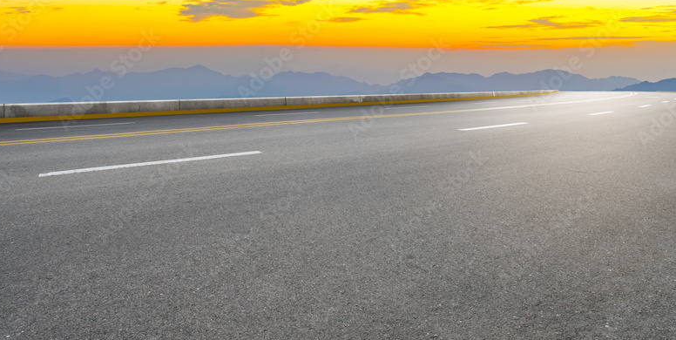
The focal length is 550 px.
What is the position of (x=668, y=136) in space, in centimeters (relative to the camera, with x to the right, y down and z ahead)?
(618, -63, 1031)

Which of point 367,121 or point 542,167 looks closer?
point 542,167

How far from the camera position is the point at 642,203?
5041mm

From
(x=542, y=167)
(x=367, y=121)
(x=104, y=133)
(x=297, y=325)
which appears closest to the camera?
(x=297, y=325)

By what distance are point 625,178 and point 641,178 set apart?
0.64ft

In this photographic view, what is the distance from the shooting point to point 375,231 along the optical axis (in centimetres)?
407

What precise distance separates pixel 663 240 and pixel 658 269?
708 millimetres

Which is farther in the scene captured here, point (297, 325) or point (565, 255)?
point (565, 255)

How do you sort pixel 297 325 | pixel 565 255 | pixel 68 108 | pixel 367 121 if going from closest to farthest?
pixel 297 325
pixel 565 255
pixel 367 121
pixel 68 108

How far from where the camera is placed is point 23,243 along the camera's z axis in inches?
148

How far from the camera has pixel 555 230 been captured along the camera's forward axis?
4144mm

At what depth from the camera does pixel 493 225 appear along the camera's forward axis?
4.25 m

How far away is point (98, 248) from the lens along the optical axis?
3675mm

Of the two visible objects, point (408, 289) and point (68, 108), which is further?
point (68, 108)

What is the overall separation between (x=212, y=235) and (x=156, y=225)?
55 cm

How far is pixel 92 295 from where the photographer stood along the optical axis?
2930mm

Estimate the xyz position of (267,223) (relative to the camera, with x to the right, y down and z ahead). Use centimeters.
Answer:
(-54, 41, 426)

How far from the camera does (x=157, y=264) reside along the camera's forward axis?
338 cm

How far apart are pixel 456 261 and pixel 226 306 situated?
1457 mm

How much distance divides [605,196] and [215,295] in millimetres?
3983

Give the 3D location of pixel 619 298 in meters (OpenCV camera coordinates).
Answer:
(1.49, 0.68, 2.95)

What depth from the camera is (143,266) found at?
3350 millimetres

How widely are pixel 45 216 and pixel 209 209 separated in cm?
128
